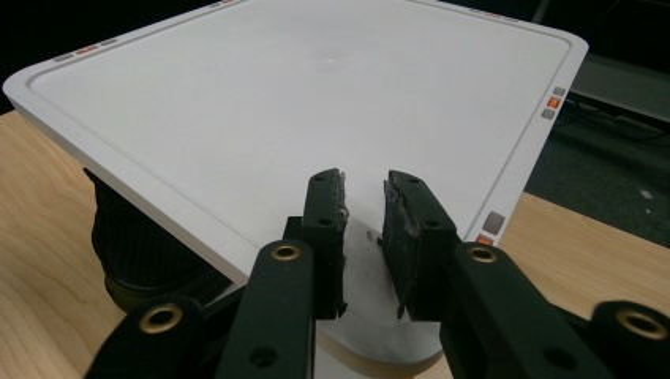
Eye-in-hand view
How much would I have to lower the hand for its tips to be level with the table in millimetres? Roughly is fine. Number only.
177
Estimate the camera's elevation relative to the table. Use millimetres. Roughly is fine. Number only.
261
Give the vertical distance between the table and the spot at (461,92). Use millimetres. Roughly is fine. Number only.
167
